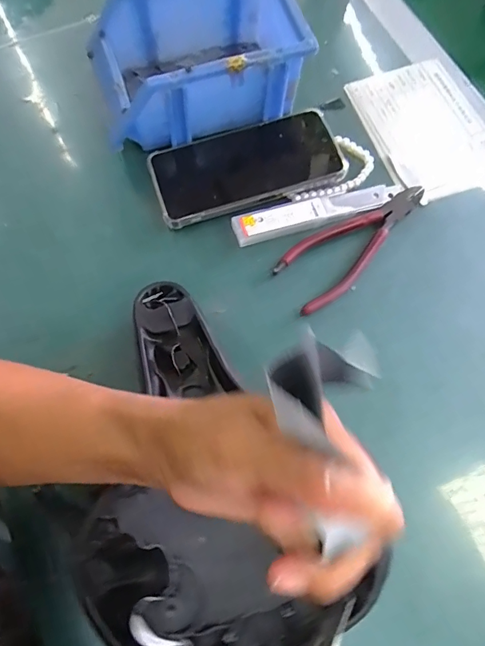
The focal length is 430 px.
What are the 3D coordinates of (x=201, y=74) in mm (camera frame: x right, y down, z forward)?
(-33, -195, 351)

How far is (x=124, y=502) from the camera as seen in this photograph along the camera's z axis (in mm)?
246

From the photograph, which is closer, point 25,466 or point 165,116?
point 25,466

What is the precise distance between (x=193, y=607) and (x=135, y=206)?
310mm

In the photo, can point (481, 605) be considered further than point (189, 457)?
Yes

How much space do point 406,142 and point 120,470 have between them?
1.294 ft

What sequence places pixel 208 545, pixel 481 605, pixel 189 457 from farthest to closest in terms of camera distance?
pixel 481 605, pixel 208 545, pixel 189 457

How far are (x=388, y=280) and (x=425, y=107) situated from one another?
0.196 metres

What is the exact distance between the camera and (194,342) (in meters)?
0.304

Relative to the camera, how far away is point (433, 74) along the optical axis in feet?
1.529

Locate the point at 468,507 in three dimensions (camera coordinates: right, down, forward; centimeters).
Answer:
(16.7, 13.8, 32.2)

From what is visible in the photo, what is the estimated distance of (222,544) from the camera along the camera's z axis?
0.258 metres

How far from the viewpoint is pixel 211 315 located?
35.9 centimetres

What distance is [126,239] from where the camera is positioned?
14.84 inches

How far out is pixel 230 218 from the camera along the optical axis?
0.385 metres

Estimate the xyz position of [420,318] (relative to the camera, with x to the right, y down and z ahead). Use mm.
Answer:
(150, -2, 377)

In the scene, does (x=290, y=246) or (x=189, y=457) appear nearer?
(x=189, y=457)

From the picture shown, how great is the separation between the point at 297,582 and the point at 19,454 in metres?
0.159

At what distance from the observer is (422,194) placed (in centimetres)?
40.3

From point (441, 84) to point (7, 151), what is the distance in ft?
1.409

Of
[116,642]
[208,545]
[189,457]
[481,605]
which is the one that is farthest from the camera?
[481,605]

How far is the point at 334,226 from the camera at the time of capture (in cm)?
38.7

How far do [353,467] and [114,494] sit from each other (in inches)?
6.40
